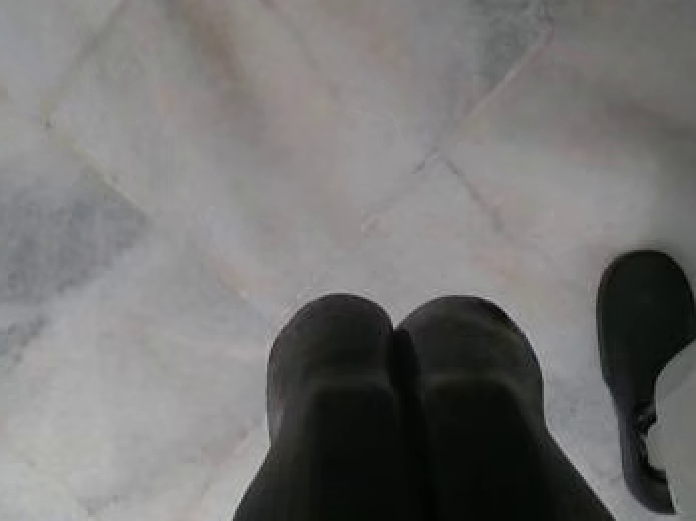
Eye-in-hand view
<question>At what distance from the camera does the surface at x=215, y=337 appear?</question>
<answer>Roughly 66.5 centimetres from the viewpoint.</answer>
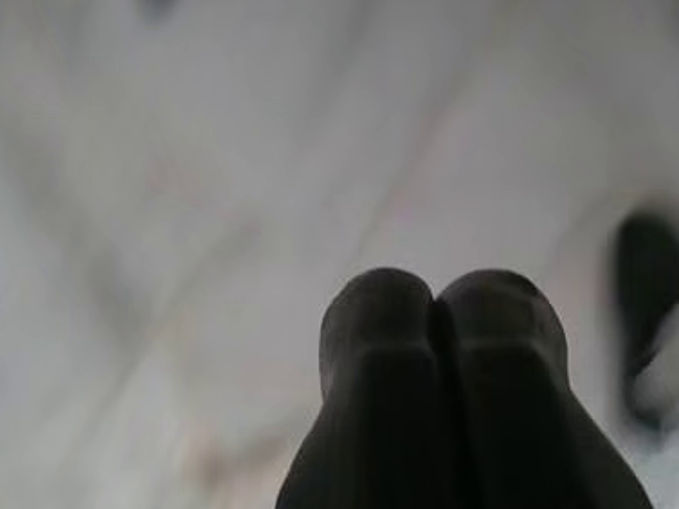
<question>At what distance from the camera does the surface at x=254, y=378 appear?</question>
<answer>Roughly 65.2 centimetres from the viewpoint.</answer>
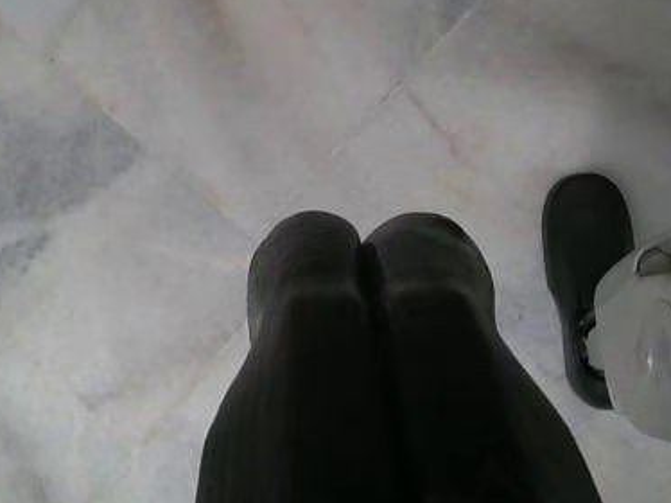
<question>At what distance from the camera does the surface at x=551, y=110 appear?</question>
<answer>Roughly 59.6 centimetres from the viewpoint.</answer>
